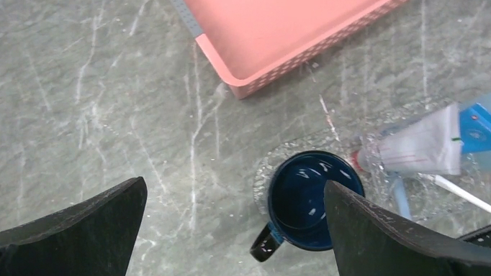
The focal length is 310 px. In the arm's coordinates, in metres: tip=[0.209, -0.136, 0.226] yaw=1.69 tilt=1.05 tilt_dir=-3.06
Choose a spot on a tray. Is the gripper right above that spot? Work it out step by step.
Tray: at (263, 20)
Going straight down, the gripper lands at: (229, 194)
Error right in the image ≈ 0.039 m
Error up in the image ≈ 0.215 m
Image right, in the arm's axes = (cos(yaw), sin(yaw)) = (cos(1.69), sin(1.69)) = (-0.119, 0.993)
Image up, in the arm's axes = (-sin(yaw), cos(yaw)) = (-0.993, -0.119)
Move = error right × image right + error up × image up = 0.039 × (-0.119, 0.993) + 0.215 × (-0.993, -0.119) = (-0.218, 0.013) m
Goal = tip + move = (0.209, -0.136) + (-0.218, 0.013) = (-0.009, -0.123) m
Length of the move = √((-0.218)² + 0.013²) = 0.218 m
Lined up (within 0.02 m)? 0.218 ≥ 0.02, so no
